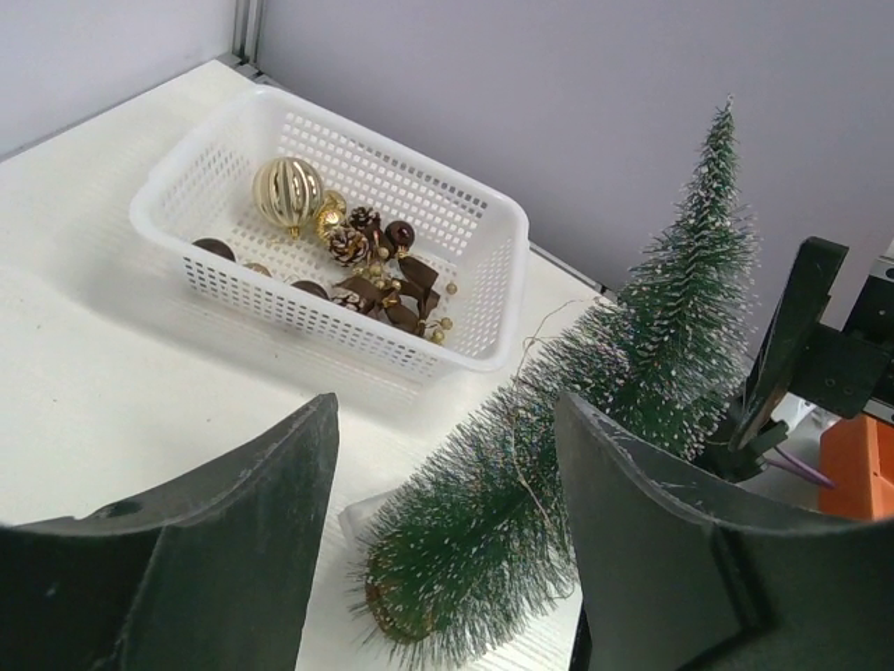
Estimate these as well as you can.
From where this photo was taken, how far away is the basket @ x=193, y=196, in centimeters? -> 52.1 centimeters
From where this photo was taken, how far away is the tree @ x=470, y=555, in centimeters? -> 30.5 centimeters
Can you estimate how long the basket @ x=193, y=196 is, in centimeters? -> 35.3 centimeters
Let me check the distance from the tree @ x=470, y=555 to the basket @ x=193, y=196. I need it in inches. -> 16.7 inches
